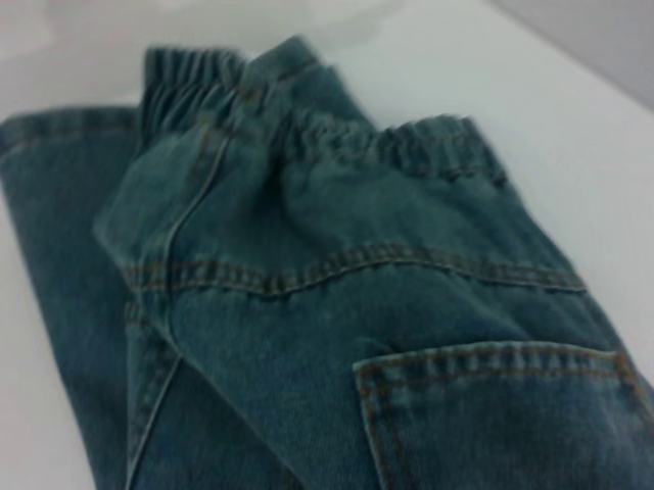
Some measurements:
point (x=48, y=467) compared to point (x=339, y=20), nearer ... point (x=48, y=467)
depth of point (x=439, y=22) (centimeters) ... 36.3
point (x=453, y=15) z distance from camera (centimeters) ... 36.5
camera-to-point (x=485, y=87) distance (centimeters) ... 33.9
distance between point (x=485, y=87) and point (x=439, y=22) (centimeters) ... 5.4
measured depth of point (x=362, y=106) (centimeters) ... 33.5
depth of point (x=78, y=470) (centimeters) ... 25.1
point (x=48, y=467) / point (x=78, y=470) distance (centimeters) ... 1.2
